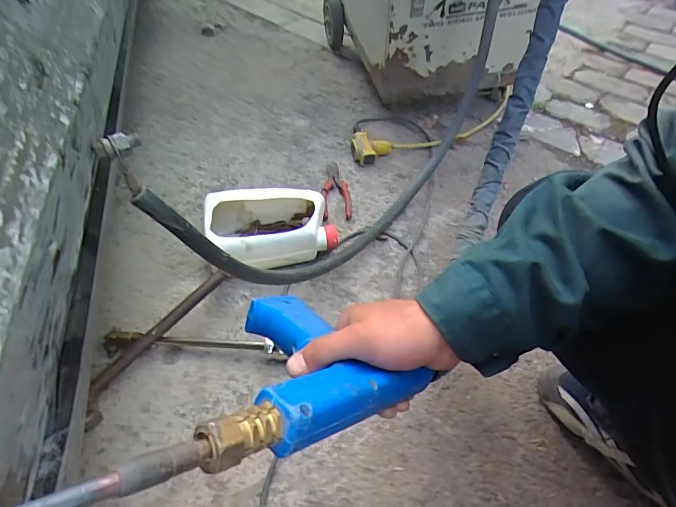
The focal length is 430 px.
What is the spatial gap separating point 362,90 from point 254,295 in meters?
0.69

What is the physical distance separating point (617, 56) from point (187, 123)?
125.0cm

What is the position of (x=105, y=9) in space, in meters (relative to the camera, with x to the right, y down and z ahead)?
(-0.291, -0.304, 0.542)

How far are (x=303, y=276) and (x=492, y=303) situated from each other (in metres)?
0.41

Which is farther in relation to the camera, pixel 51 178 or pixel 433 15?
pixel 433 15

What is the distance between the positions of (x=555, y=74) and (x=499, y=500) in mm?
1108

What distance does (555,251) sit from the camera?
32.8cm

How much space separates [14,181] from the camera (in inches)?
10.69

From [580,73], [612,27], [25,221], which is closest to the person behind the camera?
[25,221]

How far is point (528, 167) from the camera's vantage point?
101.1 cm

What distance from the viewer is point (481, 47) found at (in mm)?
834

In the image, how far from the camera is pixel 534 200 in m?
0.37

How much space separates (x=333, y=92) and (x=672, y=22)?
1209mm

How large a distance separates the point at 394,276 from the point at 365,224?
0.453ft

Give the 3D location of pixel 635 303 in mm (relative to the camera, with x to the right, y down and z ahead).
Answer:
(227, 38, 331)

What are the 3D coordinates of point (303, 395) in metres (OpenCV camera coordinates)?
(-0.021, 0.089, 0.271)

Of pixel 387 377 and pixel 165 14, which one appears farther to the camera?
pixel 165 14

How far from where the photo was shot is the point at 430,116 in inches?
43.42

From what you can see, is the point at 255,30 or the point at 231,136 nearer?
the point at 231,136

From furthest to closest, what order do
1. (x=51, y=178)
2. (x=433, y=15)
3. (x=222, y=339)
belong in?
(x=433, y=15)
(x=222, y=339)
(x=51, y=178)

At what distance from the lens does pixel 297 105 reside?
44.94 inches

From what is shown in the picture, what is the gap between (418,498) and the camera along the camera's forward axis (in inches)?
22.34

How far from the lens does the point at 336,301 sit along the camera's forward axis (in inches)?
29.75
